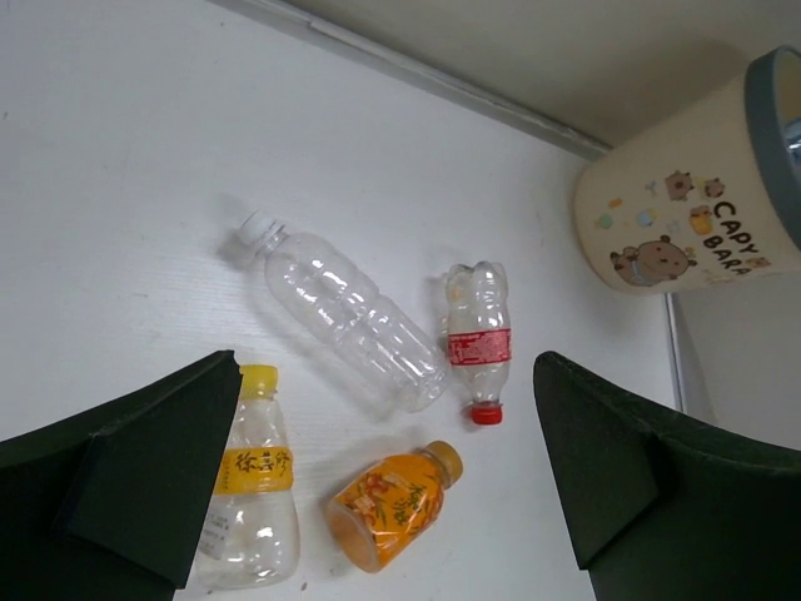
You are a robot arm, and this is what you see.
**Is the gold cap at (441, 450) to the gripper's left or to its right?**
Right for the gold cap at (441, 450).

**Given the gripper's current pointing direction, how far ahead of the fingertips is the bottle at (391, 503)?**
Around 37 millimeters forward.

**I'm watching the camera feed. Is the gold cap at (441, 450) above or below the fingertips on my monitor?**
In the image, the gold cap at (441, 450) is below the fingertips.

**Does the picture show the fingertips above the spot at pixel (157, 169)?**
No.

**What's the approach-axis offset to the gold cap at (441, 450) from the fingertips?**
Approximately 91 millimeters.

